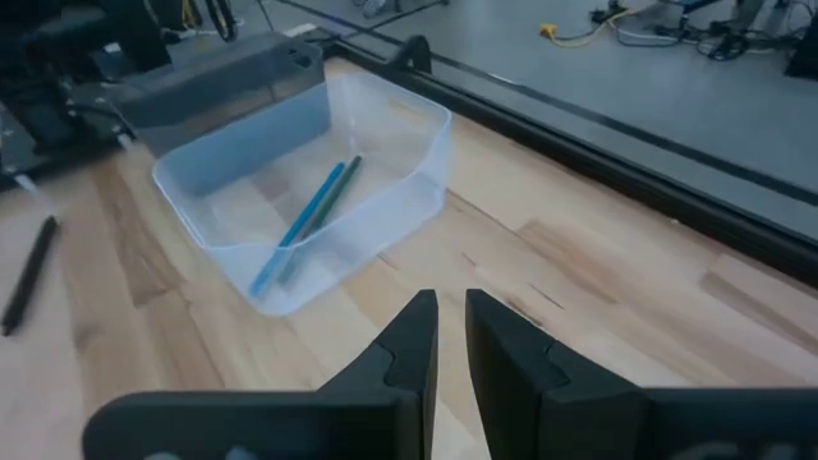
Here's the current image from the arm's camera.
What's the left-right separation from the fingertips to the black pen at pixel (x=27, y=276)? Reply in plain English.
Answer: Roughly 33.4cm to the left for the black pen at pixel (x=27, y=276).
What's the along-axis gap between the gripper tips and the black pen at pixel (x=27, y=276)? Tell me briefly.
Answer: Something like 21.4cm.
